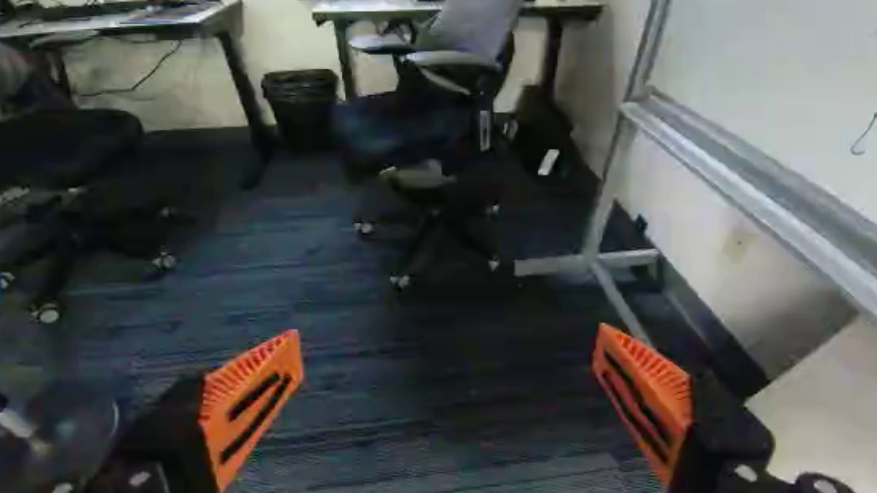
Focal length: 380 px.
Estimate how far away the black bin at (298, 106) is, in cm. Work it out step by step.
True size ~ 42.8 cm
Edges: (298, 71), (298, 151)
Size in pixels = 151 - 71 = 80 px
Depth = focal length * true size / size in pixels = 380 * 42.8 / 80 = 203.3 cm
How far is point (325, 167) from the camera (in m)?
2.081
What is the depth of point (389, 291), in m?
1.381
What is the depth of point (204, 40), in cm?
204.2
